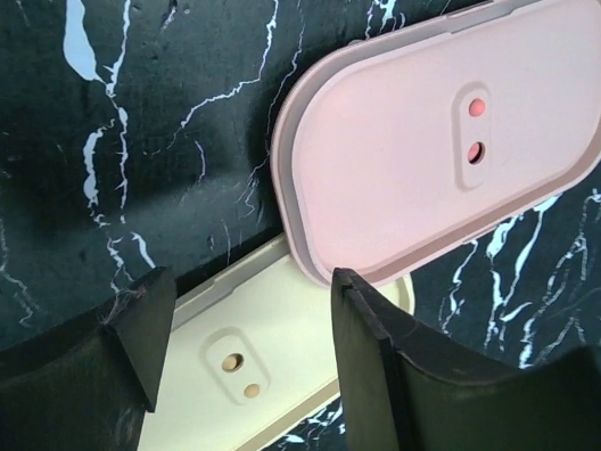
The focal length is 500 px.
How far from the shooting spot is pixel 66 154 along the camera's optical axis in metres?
0.157

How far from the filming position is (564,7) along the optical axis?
21.6 cm

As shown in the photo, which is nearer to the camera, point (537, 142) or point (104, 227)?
point (104, 227)

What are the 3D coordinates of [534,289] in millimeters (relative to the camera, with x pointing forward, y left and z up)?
(310, -144, -40)

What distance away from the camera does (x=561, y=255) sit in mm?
307

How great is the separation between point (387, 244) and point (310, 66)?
3.28 inches

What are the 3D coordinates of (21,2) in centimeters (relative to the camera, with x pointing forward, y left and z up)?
(13.5, 8.0, 6.3)

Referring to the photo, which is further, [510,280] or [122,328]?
[510,280]

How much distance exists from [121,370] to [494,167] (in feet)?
0.637

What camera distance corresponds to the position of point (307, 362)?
241 millimetres

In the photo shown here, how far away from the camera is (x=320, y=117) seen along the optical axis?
0.177 metres

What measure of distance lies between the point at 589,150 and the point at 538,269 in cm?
7.8

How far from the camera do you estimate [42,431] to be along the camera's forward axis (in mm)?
61

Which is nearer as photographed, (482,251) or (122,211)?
(122,211)

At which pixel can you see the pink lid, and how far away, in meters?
(458, 136), 0.213 meters

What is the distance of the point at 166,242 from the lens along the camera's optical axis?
0.187 m

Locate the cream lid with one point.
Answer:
(247, 392)

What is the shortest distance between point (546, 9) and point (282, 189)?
0.139 m

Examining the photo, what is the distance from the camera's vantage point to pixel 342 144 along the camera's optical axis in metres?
0.187
